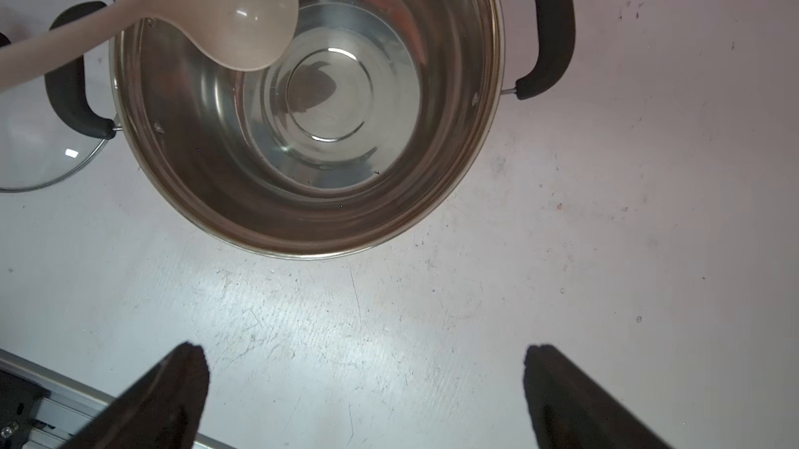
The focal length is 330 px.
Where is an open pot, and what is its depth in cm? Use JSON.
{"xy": [201, 172], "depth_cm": 25.6}
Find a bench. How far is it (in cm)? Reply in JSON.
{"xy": [631, 240], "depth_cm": 33.3}
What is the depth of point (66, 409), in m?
0.341
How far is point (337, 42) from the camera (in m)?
0.342
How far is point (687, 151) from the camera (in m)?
0.333
